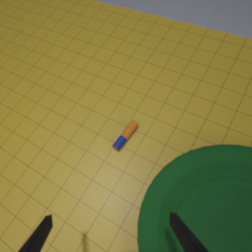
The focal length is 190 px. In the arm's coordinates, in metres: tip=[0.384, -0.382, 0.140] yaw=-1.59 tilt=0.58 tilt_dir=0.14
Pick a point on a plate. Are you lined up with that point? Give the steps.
Plate: pixel (230, 221)
Going straight down, the gripper lands at: (118, 221)
Gap right in the image ≈ 0.112 m
Gap up in the image ≈ -0.002 m
Image right, in the arm's axes = (cos(yaw), sin(yaw)) = (cos(-1.59), sin(-1.59)) = (-0.019, -1.000)
Image up, in the arm's axes = (-sin(yaw), cos(yaw)) = (1.000, -0.019)
Move = gap right × image right + gap up × image up = 0.112 × (-0.019, -1.000) + (-0.002) × (1.000, -0.019) = (-0.004, -0.112) m
Target = tip + move = (0.384, -0.382) + (-0.004, -0.112) = (0.380, -0.494) m
Length of the move = √((-0.004)² + (-0.112)²) = 0.112 m
Lined up (within 0.02 m)? 0.112 ≥ 0.02, so no
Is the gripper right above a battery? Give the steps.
Battery: pixel (125, 135)
Going straight down, the gripper lands at: (118, 221)
Gap right in the image ≈ 0.014 m
Gap up in the image ≈ 0.099 m
Image right, in the arm's axes = (cos(yaw), sin(yaw)) = (cos(-1.59), sin(-1.59)) = (-0.019, -1.000)
Image up, in the arm's axes = (-sin(yaw), cos(yaw)) = (1.000, -0.019)
Move = gap right × image right + gap up × image up = 0.014 × (-0.019, -1.000) + 0.099 × (1.000, -0.019) = (0.099, -0.016) m
Target = tip + move = (0.384, -0.382) + (0.099, -0.016) = (0.483, -0.398) m
Length of the move = √(0.099² + (-0.016)²) = 0.100 m
Lined up (within 0.02 m)? 0.100 ≥ 0.02, so no
